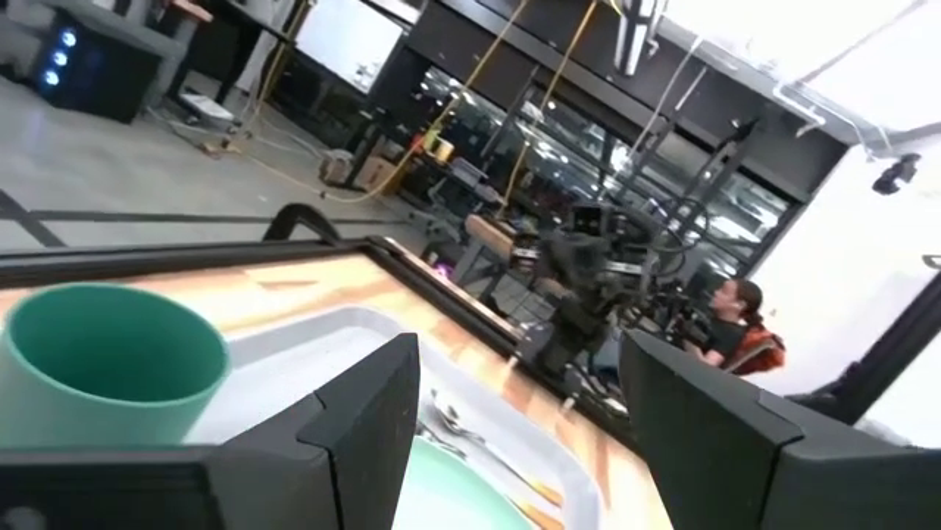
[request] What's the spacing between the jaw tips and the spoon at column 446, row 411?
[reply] 41.4cm
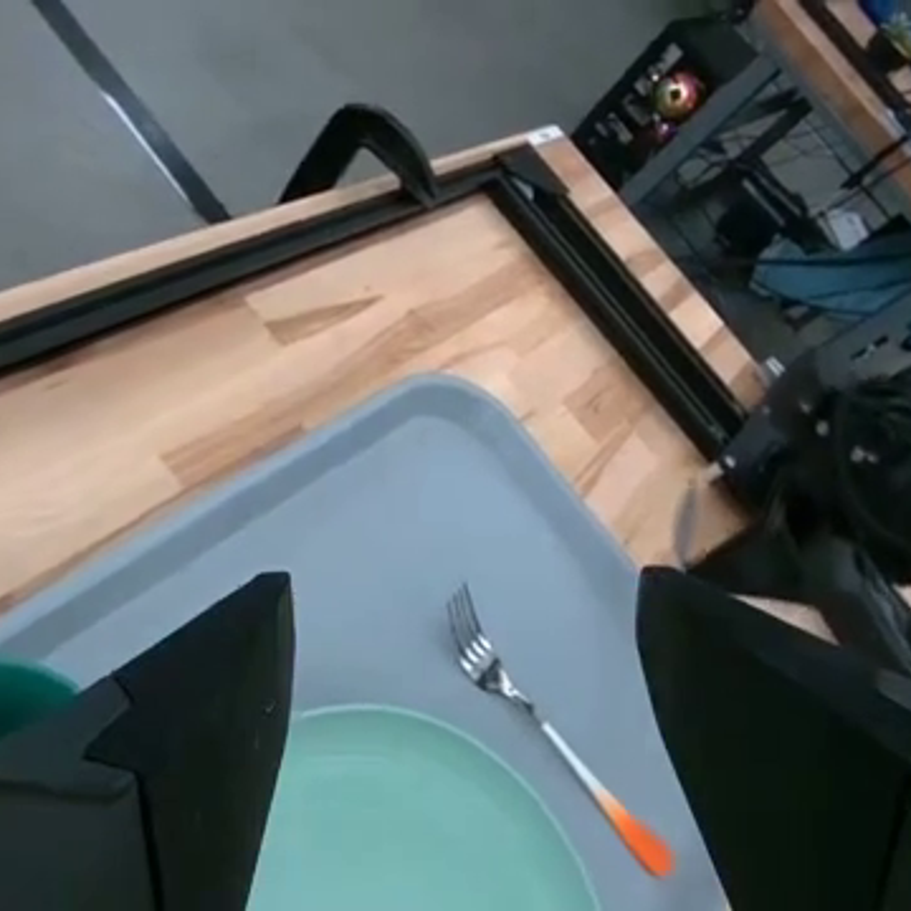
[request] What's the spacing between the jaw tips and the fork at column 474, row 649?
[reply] 38.2cm
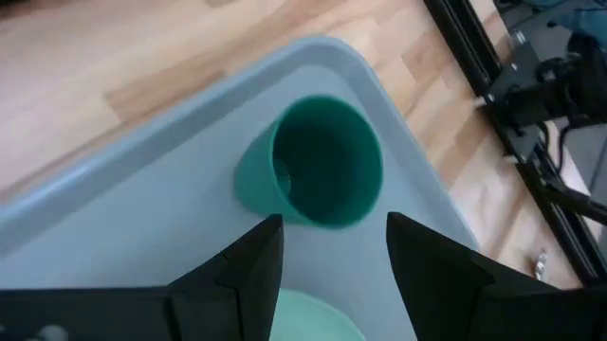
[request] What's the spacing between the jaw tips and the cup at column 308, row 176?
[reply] 14.8cm
